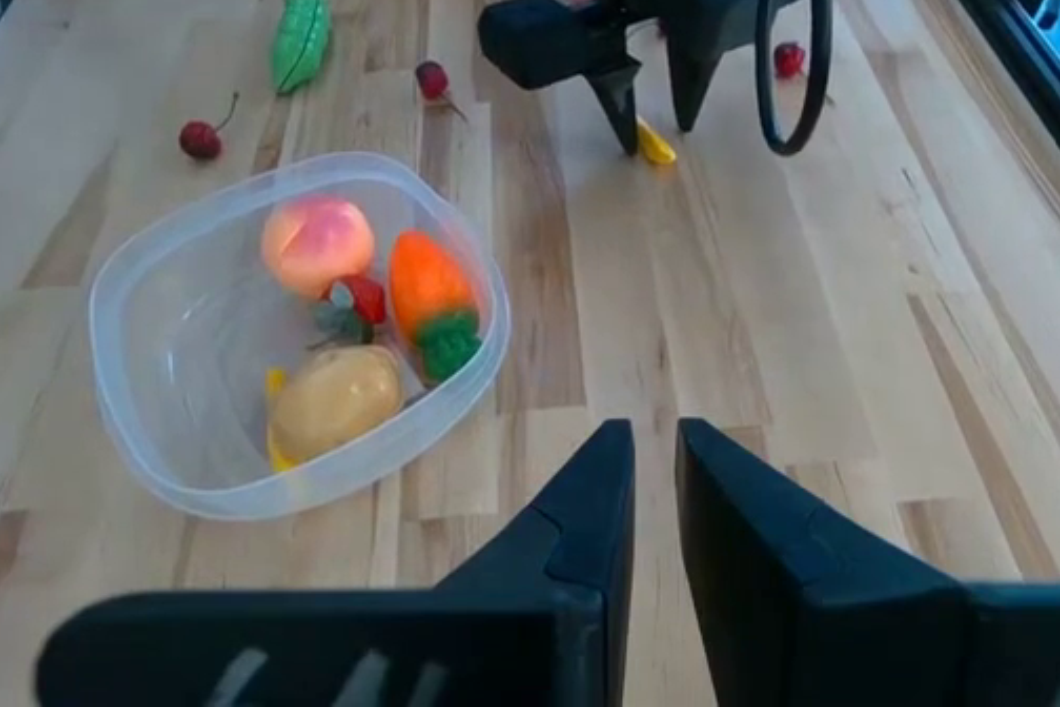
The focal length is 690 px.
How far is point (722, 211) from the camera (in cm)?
40.3
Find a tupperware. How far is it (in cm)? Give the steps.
Position in the image: (194, 318)
Endpoints: (104, 417), (489, 256)
Apparent size = √((489 − 104)² + (417 − 256)²) = 417 px
Real size ≈ 19.5 cm
Distance = focal length × real size ÷ apparent size = 690 × 19.5 ÷ 417 = 32.3 cm
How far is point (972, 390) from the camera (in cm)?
34.0
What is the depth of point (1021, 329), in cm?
36.0
